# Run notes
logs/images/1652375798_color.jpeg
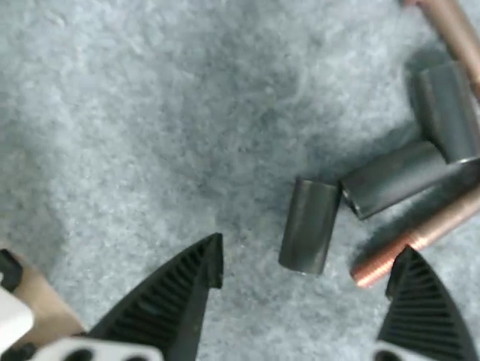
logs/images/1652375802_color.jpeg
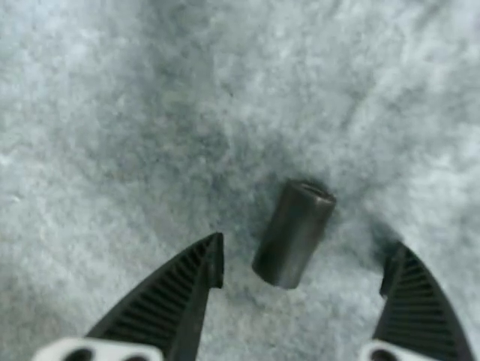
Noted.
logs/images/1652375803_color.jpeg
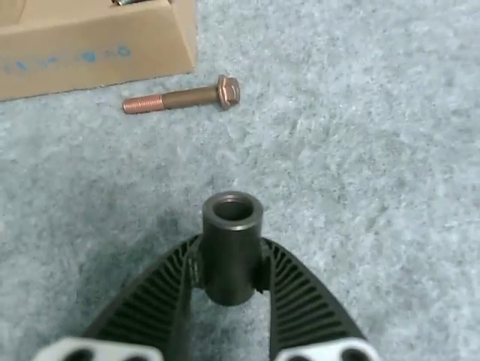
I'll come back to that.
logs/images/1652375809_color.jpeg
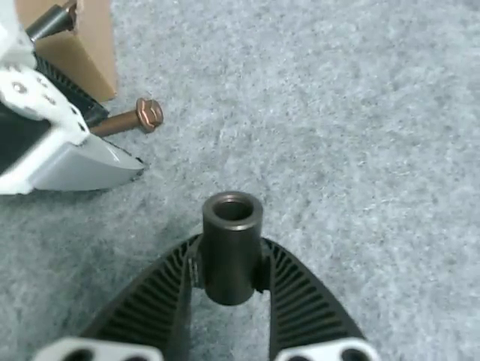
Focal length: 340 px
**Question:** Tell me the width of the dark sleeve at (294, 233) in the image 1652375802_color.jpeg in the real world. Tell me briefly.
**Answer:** Probably around 0.7 inches.

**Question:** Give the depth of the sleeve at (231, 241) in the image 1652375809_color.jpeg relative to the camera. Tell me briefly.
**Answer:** Around 4.1 inches.

